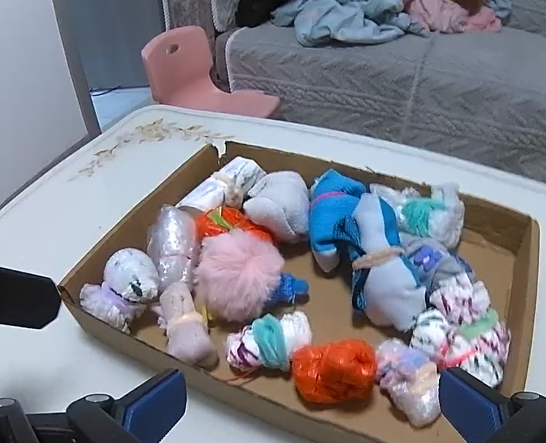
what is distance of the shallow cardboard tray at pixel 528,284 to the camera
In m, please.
Estimated at 0.219m.
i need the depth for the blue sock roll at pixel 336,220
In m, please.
Maybe 0.271m.
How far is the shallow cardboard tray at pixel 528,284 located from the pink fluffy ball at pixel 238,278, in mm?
They're about 172mm apart.
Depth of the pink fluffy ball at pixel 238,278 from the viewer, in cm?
24.2cm from the camera.
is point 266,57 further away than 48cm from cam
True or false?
True
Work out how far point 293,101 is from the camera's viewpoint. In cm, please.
I'd estimate 98.5cm.
